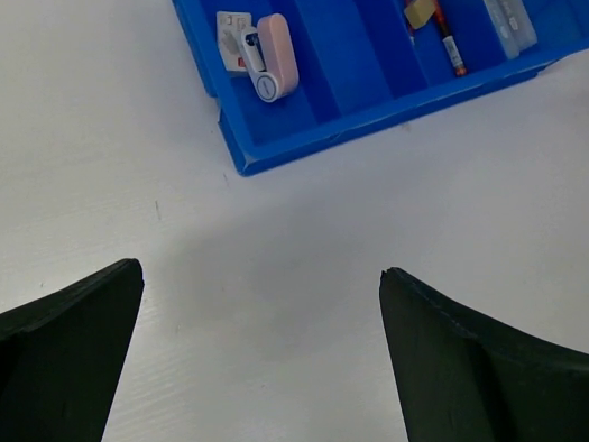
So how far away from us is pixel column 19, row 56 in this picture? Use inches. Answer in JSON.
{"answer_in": 14.2}
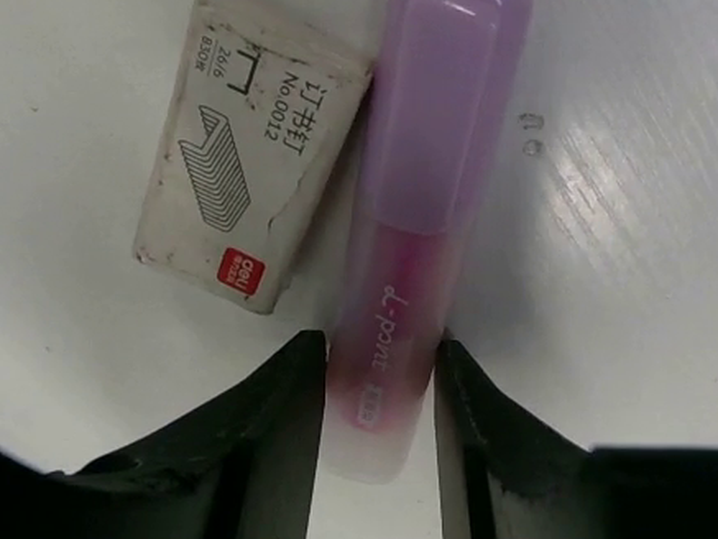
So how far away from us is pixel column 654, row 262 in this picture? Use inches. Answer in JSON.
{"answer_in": 5.2}
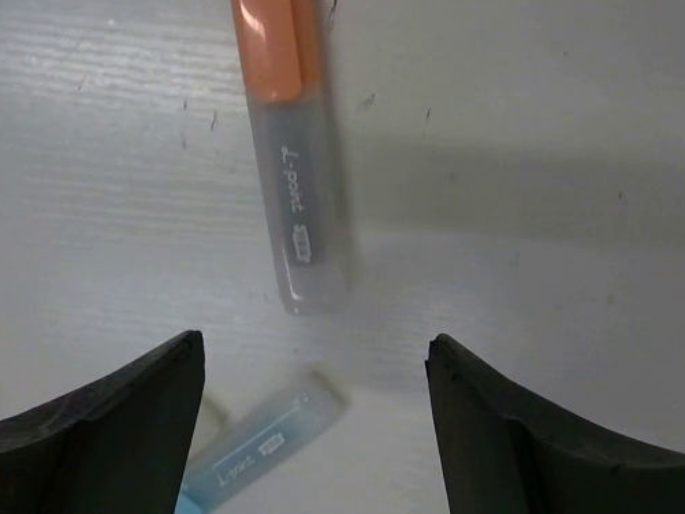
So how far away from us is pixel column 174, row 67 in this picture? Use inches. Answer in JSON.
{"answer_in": 6.9}
